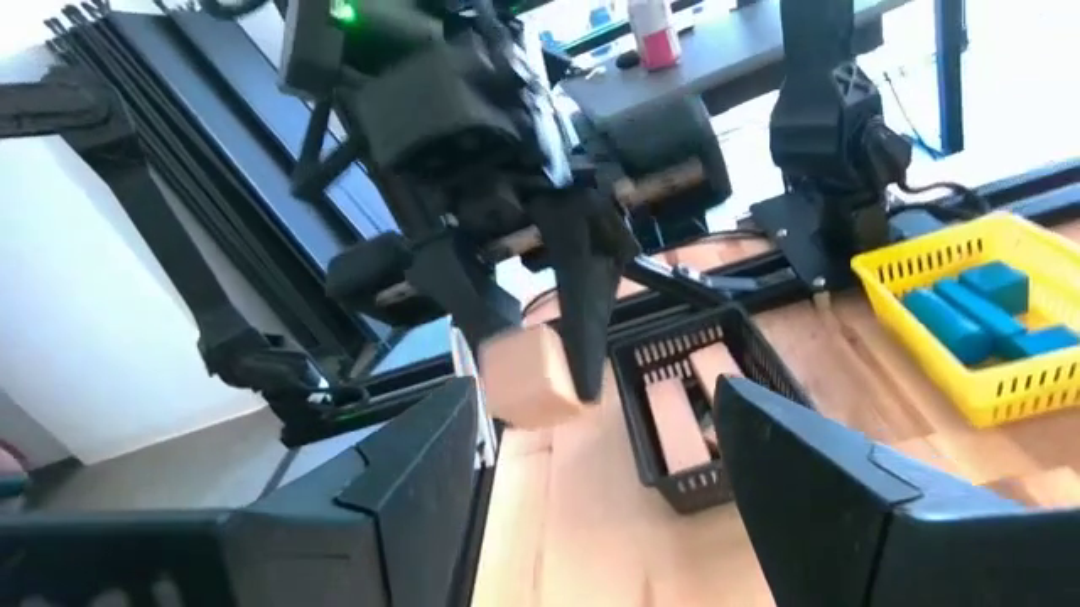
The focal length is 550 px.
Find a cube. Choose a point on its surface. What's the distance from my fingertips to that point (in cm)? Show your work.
Where the fingertips would meet: at (604, 397), depth ≈ 10.9 cm
Cube: at (527, 375), depth ≈ 20.1 cm
Ahead = object depth - fingertip depth = 20.1 - 10.9 = 9.2 cm
Right of the fingertips ≈ -1.9 cm
Down from the fingertips ≈ 0.7 cm
Total distance = sqrt(ahead^2 + right^2 + down^2) = sqrt(9.2^2 + (-1.9)^2 + 0.7^2) = 9.4 cm
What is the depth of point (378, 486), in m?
0.064
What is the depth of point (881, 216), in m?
0.469
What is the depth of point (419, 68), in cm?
19.5
